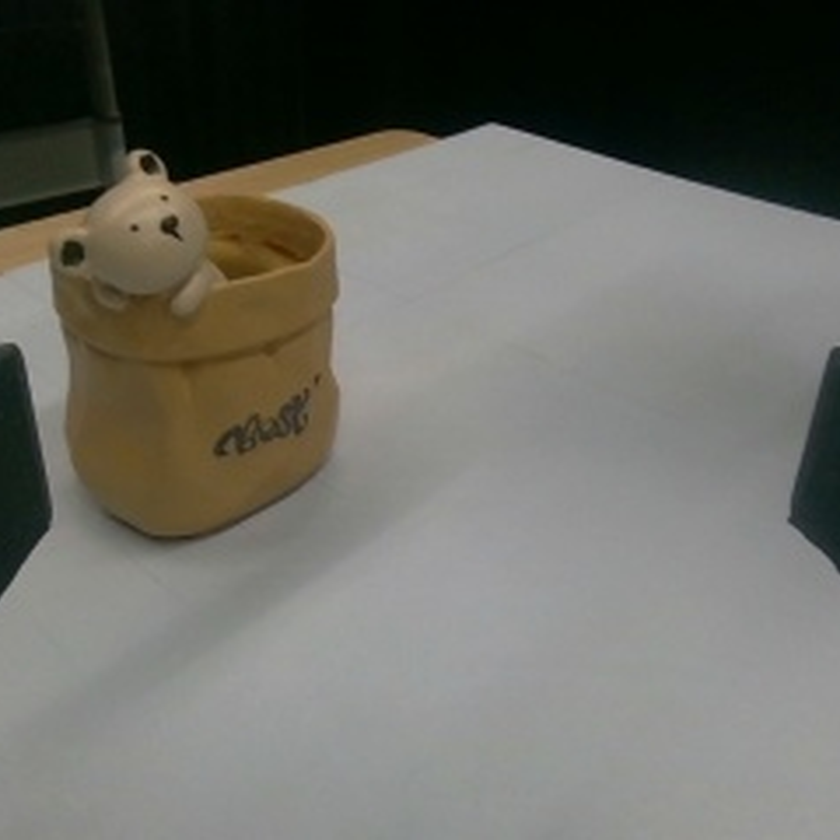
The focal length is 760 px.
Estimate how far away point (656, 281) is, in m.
0.39
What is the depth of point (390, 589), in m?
0.21
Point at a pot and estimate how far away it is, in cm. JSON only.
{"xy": [197, 369], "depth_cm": 19.3}
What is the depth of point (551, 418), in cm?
28.5
